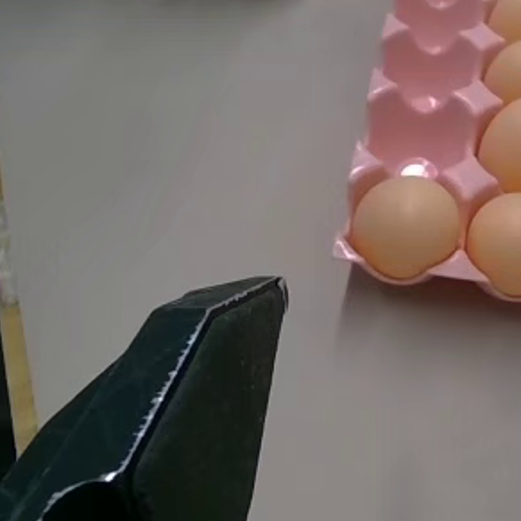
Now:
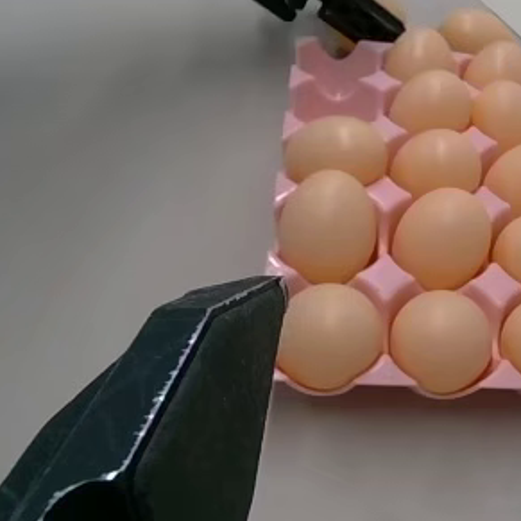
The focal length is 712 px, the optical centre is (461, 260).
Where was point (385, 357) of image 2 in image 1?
[461, 252]
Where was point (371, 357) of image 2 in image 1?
[446, 250]
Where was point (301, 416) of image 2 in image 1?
[374, 301]
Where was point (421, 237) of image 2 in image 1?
[508, 141]
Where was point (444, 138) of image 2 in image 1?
out of view
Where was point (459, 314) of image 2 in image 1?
out of view
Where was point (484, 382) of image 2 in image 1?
out of view
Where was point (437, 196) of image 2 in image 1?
out of view
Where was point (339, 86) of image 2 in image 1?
out of view
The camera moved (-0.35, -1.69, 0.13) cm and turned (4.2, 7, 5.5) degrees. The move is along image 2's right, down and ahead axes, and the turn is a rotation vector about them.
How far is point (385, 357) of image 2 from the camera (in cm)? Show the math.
Same point in image 1: (461, 252)
Lens distortion: small
Corrected for the turn = (461, 252) rotated by (-4.2, -7, -5.5) degrees = (375, 309)
Disparity in y = 309 - 357 = -48 px
Pixels from centre = 309 - 260 = 49 px
Depth = (focal length · move down - pixels from centre · move ahead) / disparity = (712 · (-1.69) - 49 · 0.13) / (-48) = (-1203.28 - 6.37) / (-48) = -1209.65 / (-48) = 25.2 cm
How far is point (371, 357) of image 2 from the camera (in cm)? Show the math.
Same point in image 1: (446, 250)
Lens distortion: small
Corrected for the turn = (446, 250) rotated by (-4.2, -7, -5.5) degrees = (360, 308)
Disparity in y = 308 - 357 = -49 px
Pixels from centre = 308 - 260 = 48 px
Depth = (focal length · move down - pixels from centre · move ahead) / disparity = (712 · (-1.69) - 48 · 0.13) / (-49) = (-1203.28 - 6.24) / (-49) = -1209.52 / (-49) = 24.7 cm
